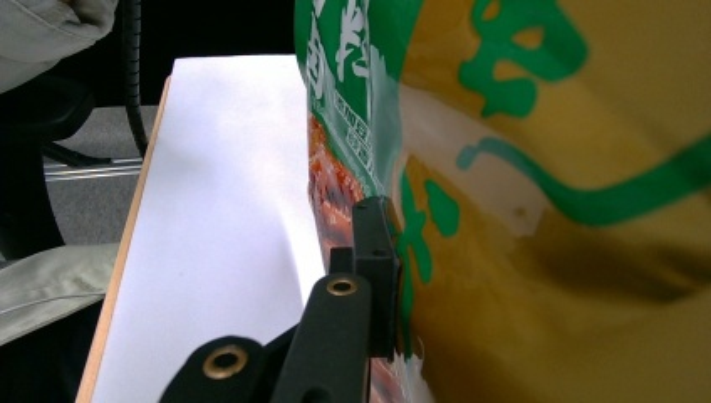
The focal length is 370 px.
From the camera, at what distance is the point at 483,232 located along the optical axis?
0.060 metres

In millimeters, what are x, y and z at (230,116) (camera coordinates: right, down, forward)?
(-123, -83, 359)

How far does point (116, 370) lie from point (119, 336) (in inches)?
0.76

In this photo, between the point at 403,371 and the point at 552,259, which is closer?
the point at 552,259

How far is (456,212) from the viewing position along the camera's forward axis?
0.214 feet

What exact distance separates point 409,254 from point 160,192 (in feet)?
0.859

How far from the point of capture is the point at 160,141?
0.325 metres

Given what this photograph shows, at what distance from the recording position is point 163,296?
223 millimetres

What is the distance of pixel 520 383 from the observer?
0.056m

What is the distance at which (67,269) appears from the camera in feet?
1.023

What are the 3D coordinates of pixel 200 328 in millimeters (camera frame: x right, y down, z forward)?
(-90, 74, 211)

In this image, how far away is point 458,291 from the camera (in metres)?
0.066

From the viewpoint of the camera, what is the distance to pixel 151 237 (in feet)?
0.829

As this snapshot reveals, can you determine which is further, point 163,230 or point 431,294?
point 163,230

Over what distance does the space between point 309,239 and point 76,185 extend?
1.182m

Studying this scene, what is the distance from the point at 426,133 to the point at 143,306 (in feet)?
0.715

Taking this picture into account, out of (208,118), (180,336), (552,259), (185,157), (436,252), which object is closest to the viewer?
(552,259)
